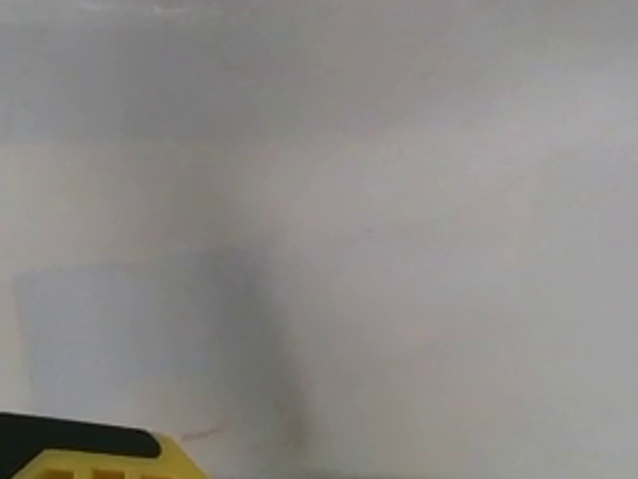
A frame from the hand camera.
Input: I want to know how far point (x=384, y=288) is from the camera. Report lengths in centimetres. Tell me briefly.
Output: 20.4 cm.
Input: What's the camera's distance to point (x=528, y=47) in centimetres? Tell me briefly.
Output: 16.6 cm.
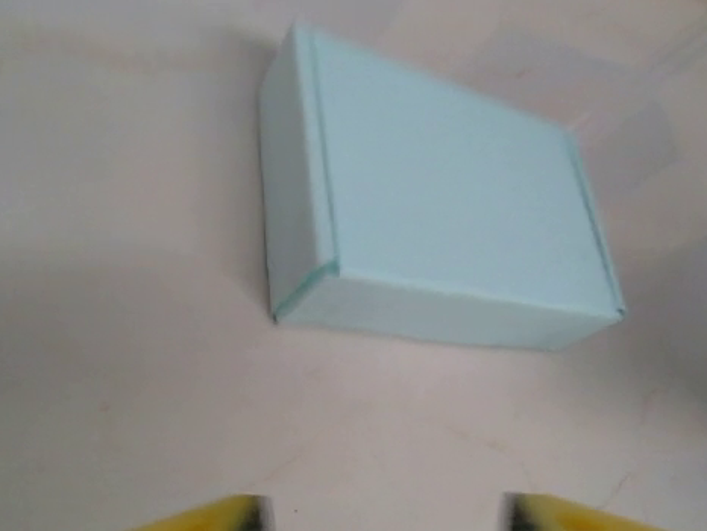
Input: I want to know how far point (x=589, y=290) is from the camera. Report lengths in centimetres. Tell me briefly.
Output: 25.0 cm.
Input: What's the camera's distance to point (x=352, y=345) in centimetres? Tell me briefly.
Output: 22.5 cm.
